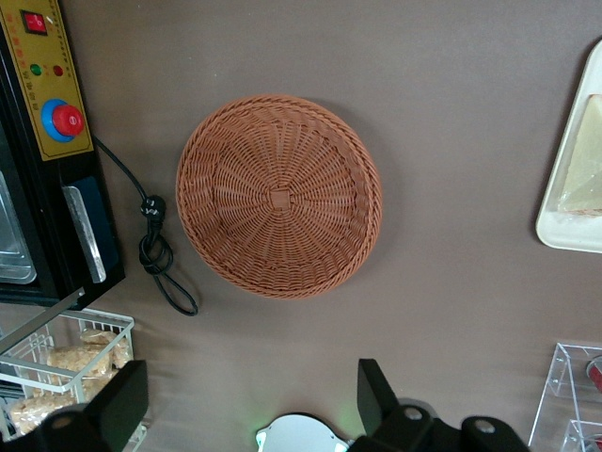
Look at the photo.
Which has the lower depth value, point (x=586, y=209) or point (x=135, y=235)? point (x=586, y=209)
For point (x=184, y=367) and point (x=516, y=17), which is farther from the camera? point (x=184, y=367)
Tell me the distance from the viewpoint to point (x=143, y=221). 24.3 in
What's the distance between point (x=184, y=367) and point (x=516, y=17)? 30.5 in
